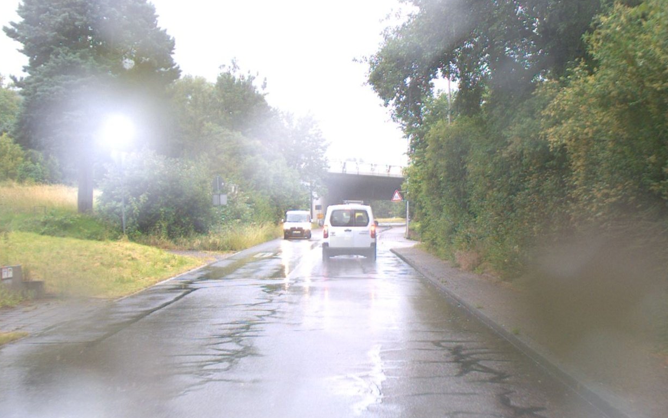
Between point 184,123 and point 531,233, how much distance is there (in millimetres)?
34408

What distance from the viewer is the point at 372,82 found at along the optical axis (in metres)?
22.8

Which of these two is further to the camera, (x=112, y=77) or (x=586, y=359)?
(x=112, y=77)

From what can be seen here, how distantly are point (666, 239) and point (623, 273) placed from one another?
1.79 m

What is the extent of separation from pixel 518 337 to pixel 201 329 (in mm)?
4321

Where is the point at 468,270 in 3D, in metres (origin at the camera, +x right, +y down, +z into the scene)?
(3.36, 1.46, 21.61)

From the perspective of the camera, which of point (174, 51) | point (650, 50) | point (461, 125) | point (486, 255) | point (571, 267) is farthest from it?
point (174, 51)

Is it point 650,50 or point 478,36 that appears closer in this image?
point 650,50

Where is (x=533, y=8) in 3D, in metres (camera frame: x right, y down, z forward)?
(3.88, -3.71, 16.87)

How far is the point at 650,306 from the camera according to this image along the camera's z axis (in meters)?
9.97

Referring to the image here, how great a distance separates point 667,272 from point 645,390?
3.71 meters

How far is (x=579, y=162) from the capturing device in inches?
546

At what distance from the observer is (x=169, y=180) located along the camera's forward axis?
123ft

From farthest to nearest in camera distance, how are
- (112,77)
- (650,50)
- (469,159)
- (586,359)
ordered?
(112,77), (469,159), (650,50), (586,359)

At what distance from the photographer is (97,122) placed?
38.3m

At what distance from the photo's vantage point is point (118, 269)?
71.2 ft

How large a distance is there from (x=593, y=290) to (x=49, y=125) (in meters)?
32.3

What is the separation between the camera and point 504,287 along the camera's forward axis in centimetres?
1650

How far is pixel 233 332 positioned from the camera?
12.1m

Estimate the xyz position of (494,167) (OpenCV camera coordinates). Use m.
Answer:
(3.45, -0.86, 18.69)

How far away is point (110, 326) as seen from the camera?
511 inches

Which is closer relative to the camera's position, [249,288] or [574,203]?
[574,203]

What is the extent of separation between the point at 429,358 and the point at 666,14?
4.16 meters
